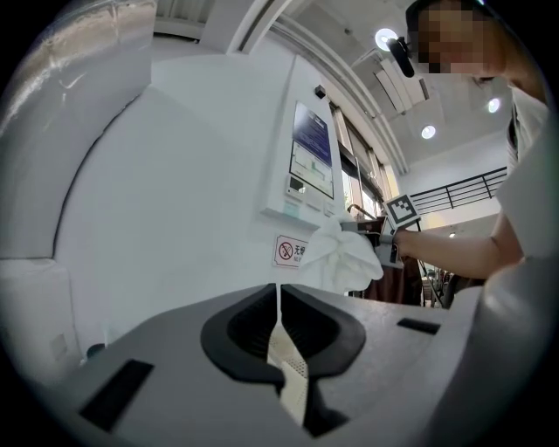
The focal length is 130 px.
delta depth the point at (339, 185) vs the point at (189, 294)? -> 0.464 m
I need the actual distance from the point at (339, 185) to the point at (189, 303), not the on-screen one. -> 0.881 m
Relative to the camera, is the point at (292, 145) farther off than the point at (183, 257)? Answer yes or no. -> yes
What distance is the point at (202, 230) from the camera at? -> 0.339 m
Estimate how far from the lens the point at (189, 303) is. -> 0.277 m
what is distance of the point at (189, 216) to the camera -> 0.324 m
